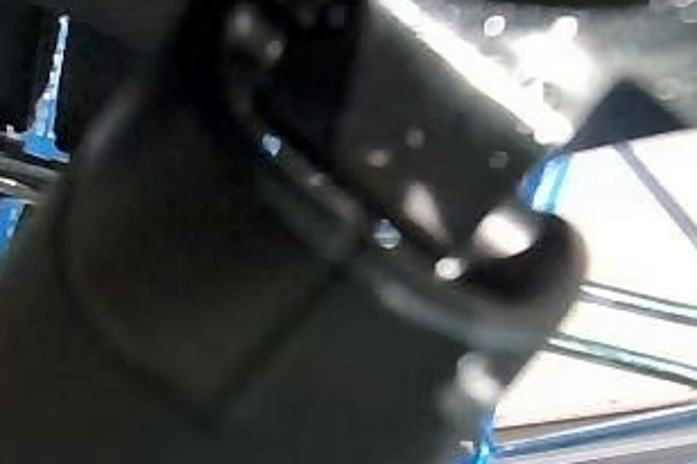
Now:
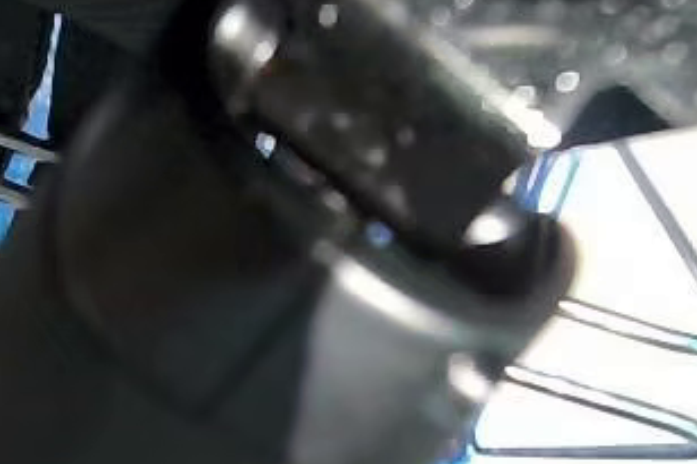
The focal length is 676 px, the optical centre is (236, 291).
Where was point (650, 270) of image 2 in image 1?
out of view
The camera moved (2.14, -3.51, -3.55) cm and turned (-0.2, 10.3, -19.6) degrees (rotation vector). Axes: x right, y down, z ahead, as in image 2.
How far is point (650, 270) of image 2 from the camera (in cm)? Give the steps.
Same point in image 1: out of view, so can't triangulate
Depth: about 85.2 cm
